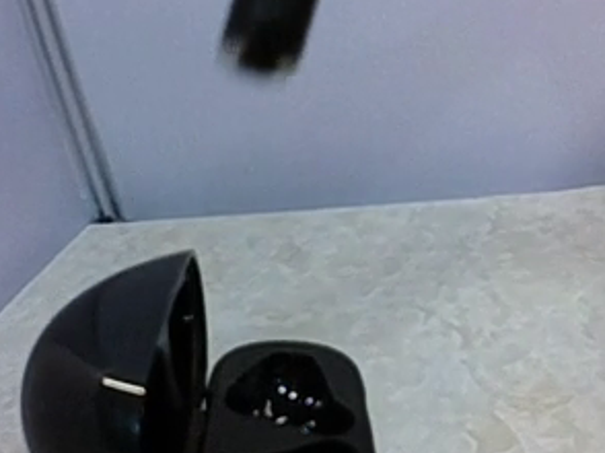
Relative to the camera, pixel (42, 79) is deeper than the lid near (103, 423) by 751 millimetres.
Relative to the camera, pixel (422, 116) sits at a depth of 740 millimetres.
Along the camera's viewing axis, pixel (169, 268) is 88 millimetres out.
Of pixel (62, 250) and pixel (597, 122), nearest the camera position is pixel (597, 122).
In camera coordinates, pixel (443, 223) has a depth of 670 millimetres.
